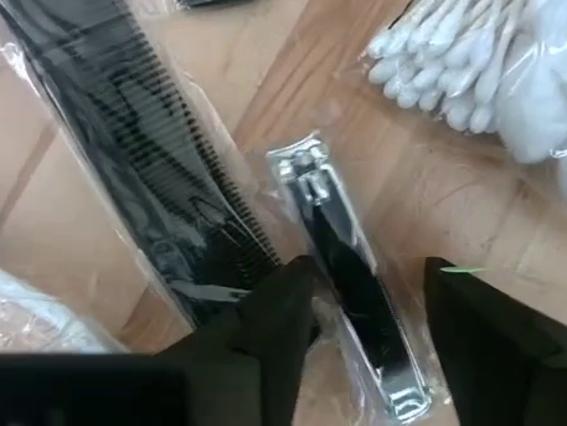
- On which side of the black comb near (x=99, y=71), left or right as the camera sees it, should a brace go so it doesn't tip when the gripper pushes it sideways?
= left
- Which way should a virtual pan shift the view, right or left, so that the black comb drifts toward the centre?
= left
